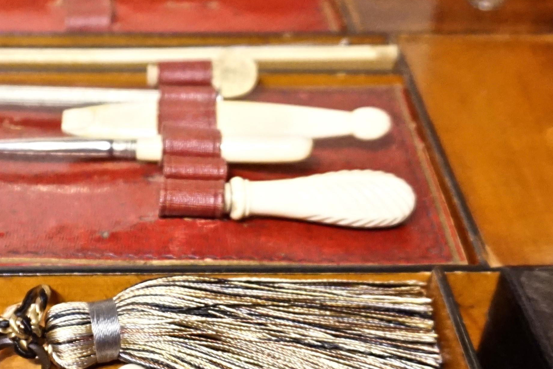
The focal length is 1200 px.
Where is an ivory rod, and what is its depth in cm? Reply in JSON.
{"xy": [124, 54], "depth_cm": 30.6}
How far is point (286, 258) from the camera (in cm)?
25.2
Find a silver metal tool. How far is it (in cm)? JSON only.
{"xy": [130, 148], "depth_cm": 27.2}
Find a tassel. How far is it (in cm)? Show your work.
Pixel: (272, 345)
Edge pixels: (45, 319), (441, 367)
Size in pixels = √((441 - 45)² + (367 - 319)²) = 399 px
Real size ≈ 7.9 cm
Depth = focal length · real size / size in pixels = 1200 · 7.9 / 399 = 23.8 cm
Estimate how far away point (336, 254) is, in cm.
25.3
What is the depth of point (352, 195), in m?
0.255
